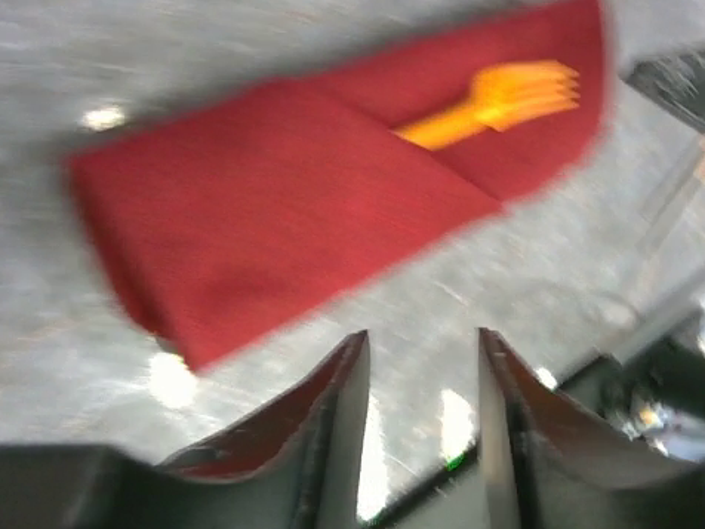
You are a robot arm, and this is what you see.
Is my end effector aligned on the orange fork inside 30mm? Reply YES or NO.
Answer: NO
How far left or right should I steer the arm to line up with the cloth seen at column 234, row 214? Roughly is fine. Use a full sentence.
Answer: The side offset from the fingertips to the cloth works out to 62mm left.
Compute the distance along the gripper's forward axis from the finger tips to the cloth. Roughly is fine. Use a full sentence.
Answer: The approach-axis offset between the TCP and the cloth is 54mm.
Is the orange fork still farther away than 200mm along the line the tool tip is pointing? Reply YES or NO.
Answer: NO
